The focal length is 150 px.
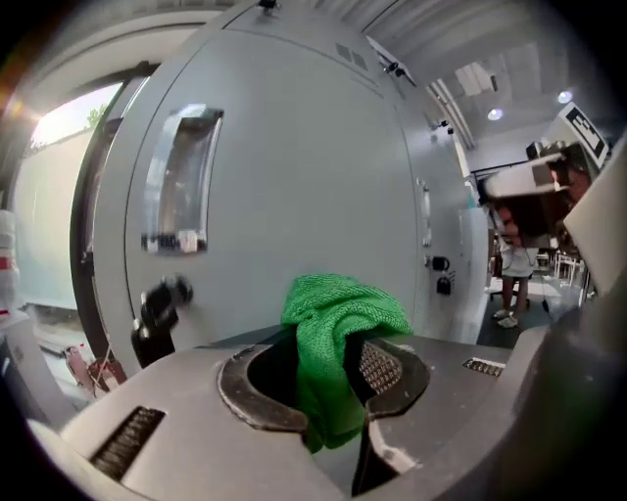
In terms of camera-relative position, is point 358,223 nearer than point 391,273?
Yes

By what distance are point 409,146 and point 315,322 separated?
0.942 ft

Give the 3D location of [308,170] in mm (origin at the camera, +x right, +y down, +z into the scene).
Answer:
(-7, -62, 108)

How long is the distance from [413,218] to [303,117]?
185mm

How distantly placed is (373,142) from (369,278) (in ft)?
0.517

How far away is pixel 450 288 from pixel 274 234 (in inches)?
9.96

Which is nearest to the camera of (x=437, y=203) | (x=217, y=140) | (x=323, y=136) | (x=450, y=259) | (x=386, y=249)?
(x=217, y=140)

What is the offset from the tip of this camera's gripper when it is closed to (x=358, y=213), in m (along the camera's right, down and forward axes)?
(0.031, -0.087, 0.022)

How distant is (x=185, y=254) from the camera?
7.0 cm

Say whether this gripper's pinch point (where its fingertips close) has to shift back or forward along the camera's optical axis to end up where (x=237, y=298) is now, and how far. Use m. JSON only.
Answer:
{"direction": "back", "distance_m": 0.025}

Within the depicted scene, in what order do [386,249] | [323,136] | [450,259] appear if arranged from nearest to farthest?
1. [323,136]
2. [386,249]
3. [450,259]

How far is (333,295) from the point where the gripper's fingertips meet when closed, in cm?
3.3

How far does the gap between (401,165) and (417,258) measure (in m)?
0.135

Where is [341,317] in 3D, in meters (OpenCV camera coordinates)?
(0.015, 0.041, 0.083)

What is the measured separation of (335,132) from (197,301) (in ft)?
0.583

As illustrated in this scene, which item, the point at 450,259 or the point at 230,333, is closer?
the point at 230,333

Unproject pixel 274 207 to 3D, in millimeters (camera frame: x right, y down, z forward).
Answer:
(-28, -28, 96)

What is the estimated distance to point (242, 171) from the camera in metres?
0.085

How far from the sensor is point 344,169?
125 millimetres

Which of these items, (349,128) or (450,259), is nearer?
(349,128)

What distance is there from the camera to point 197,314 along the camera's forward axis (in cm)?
7.3

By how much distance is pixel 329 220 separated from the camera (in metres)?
0.117

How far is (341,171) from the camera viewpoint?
123mm

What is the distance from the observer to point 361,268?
0.441ft

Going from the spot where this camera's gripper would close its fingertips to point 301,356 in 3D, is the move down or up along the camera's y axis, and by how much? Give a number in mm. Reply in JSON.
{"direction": "down", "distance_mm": 18}

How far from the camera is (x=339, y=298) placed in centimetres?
8.9

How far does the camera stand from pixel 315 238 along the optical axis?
0.112m
